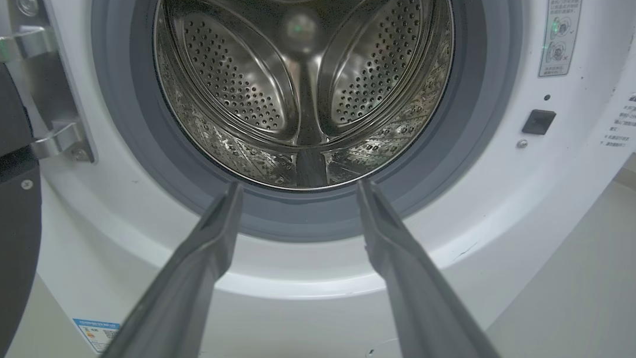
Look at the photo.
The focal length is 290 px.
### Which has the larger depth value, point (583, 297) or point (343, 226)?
Point (583, 297)

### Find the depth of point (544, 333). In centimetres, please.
61.7 cm

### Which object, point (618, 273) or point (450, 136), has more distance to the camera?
Point (618, 273)

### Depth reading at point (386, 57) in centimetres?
60.1 cm

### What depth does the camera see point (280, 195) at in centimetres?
36.9 cm

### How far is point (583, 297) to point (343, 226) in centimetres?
75.9 cm

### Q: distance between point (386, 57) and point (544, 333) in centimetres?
66.9 cm

